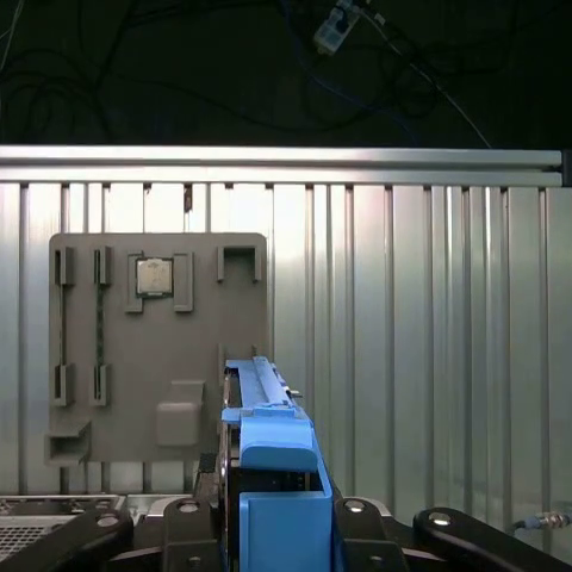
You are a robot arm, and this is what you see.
From this photo, how wide is the grey plate, in mm? Leave out the unit. 205
Q: distance between the ribbed desk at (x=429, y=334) and the grey plate at (x=125, y=370), in mm? Leave out the unit. 301
distance camera the ribbed desk
In mm, please. Leave out the unit. 472
